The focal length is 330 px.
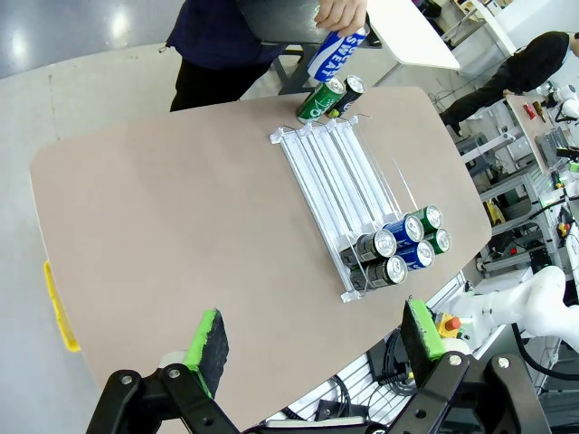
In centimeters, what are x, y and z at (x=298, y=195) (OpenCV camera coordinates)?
(1.9, -5.3, 67.0)

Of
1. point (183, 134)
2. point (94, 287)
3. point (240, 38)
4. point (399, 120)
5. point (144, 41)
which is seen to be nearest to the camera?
point (94, 287)

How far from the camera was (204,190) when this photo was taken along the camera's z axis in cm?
58.3

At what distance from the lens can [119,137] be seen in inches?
21.09

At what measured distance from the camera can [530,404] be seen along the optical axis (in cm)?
6.4

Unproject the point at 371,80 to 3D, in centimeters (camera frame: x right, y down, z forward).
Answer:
(65.9, -113.2, 240.8)

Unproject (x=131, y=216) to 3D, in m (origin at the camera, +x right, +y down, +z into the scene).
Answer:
(-0.266, -0.008, 0.512)

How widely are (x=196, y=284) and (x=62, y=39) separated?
72.57 inches

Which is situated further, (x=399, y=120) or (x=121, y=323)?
(x=399, y=120)

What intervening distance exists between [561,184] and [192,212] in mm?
2822

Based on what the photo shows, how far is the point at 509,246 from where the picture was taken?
2.357m

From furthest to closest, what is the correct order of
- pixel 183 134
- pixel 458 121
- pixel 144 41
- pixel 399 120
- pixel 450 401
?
pixel 458 121, pixel 144 41, pixel 399 120, pixel 183 134, pixel 450 401

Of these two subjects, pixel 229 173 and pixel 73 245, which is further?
pixel 229 173

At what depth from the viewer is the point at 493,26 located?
8.150ft

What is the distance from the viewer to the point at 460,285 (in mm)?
1047

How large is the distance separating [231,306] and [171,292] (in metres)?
0.105

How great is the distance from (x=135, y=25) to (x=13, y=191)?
122.3 cm

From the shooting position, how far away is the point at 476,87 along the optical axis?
3.358 m

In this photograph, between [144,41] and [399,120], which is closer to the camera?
[399,120]

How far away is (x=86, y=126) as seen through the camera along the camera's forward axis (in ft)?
4.359

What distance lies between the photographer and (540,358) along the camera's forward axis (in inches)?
98.38

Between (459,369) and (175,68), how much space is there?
1942 mm

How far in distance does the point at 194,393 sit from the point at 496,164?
3.625 meters
